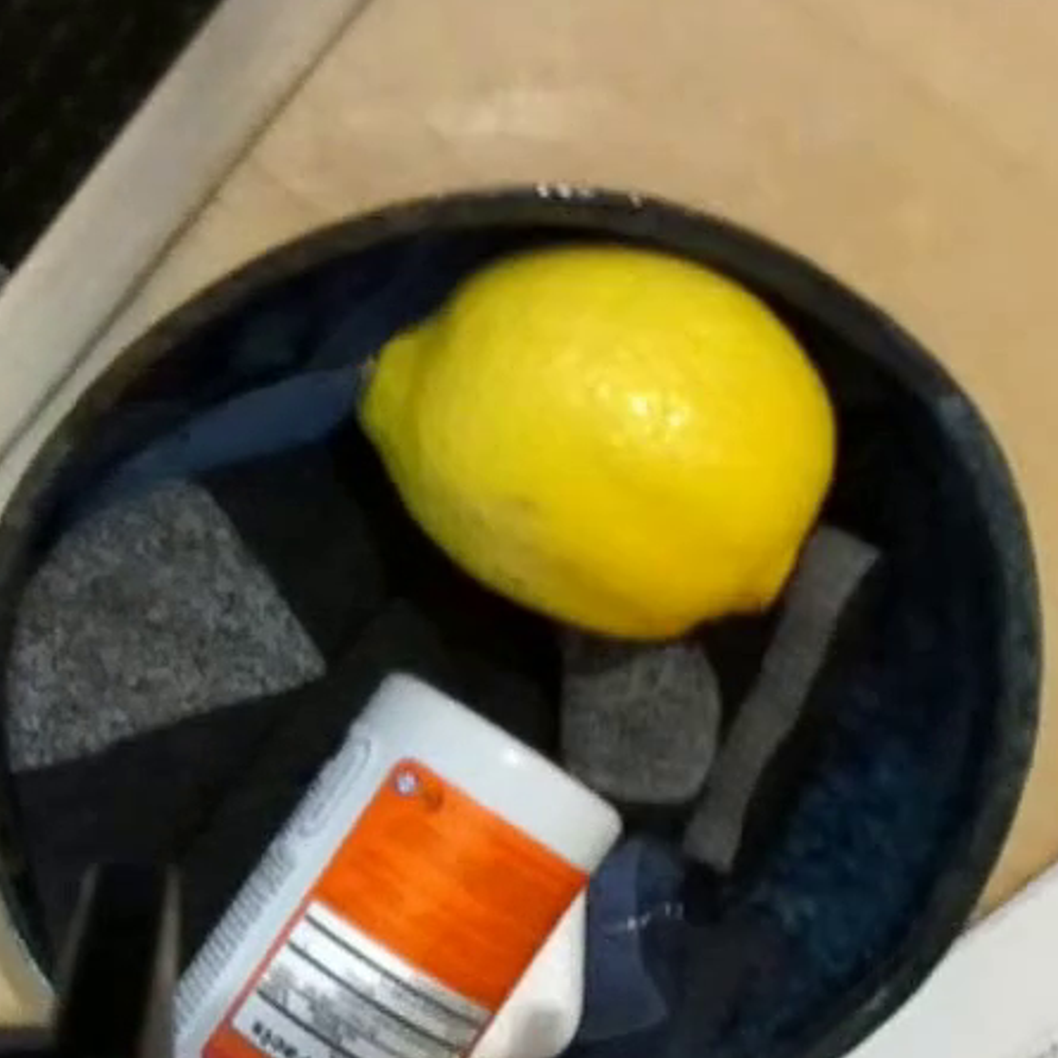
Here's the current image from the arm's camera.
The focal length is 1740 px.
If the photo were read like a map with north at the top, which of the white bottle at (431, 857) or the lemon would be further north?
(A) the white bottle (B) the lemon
(B)
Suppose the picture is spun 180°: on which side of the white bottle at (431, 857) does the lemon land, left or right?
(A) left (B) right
(A)
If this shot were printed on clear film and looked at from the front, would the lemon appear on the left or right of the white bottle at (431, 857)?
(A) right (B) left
(A)
